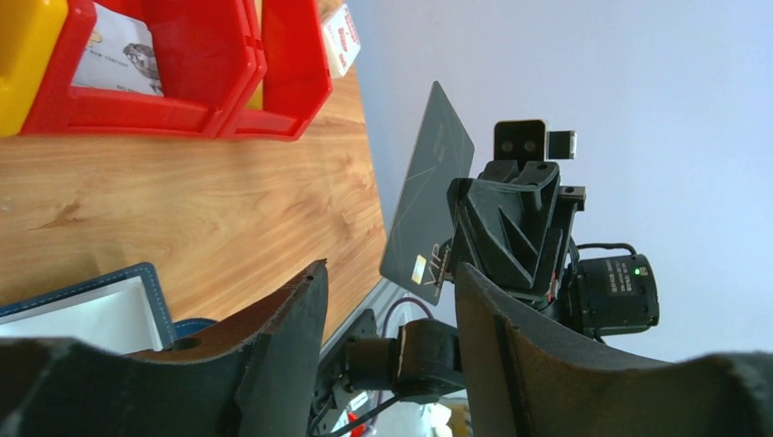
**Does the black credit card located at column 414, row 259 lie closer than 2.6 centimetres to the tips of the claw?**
Yes

